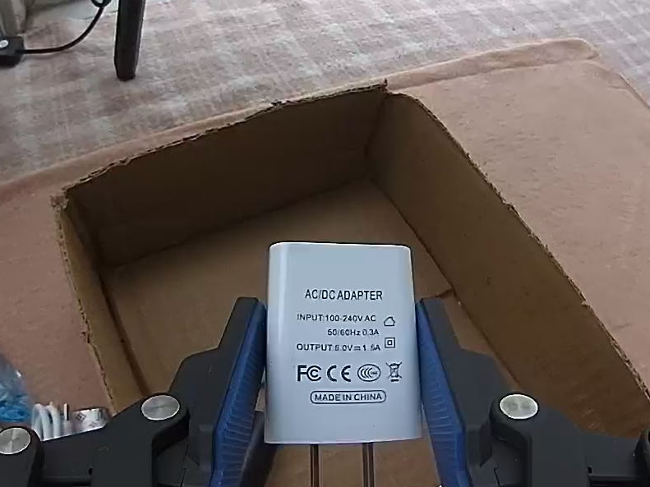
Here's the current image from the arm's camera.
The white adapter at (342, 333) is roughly 3 centimetres across.
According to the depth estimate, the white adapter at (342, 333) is 11 centimetres from the camera.
